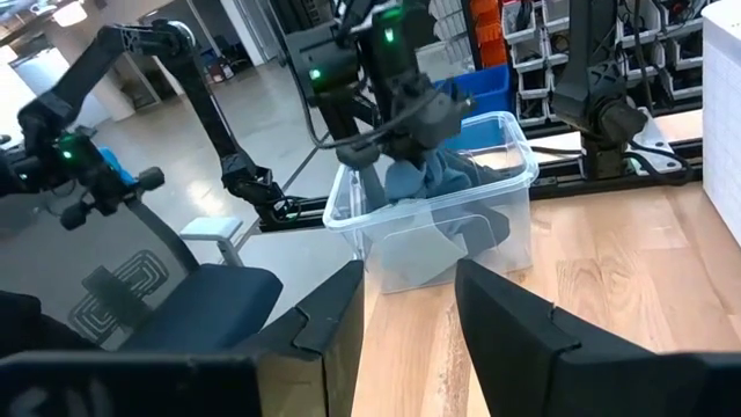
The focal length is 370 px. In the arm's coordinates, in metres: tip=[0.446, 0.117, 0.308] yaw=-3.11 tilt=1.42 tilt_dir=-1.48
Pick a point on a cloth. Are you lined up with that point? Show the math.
Cloth: at (431, 180)
Where the gripper would land if lowered vertically: below the image
Offset right in the image ≈ 0.011 m
Offset up in the image ≈ 0.306 m
Image right, in the arm's axes = (cos(yaw), sin(yaw)) = (cos(-3.11), sin(-3.11)) = (-1.000, -0.032)
Image up, in the arm's axes = (-sin(yaw), cos(yaw)) = (0.032, -1.000)
Move = offset right × image right + offset up × image up = 0.011 × (-1.000, -0.032) + 0.306 × (0.032, -1.000) = (-0.001, -0.306) m
New position = tip + move = (0.446, 0.117) + (-0.001, -0.306) = (0.445, -0.189) m
Length of the move = √((-0.001)² + (-0.306)²) = 0.306 m
Lined up (within 0.02 m)? 0.306 ≥ 0.02, so no
